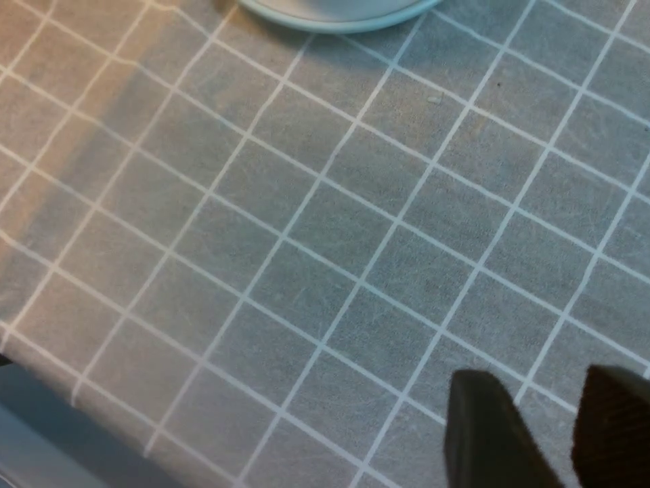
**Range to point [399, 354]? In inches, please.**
about 12.4 in

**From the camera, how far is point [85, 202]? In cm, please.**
about 33.6 cm

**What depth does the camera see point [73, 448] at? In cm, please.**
about 61.0 cm

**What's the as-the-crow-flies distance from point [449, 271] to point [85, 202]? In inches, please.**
about 7.9 in

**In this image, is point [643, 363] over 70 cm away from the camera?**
no

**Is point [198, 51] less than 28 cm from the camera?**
no

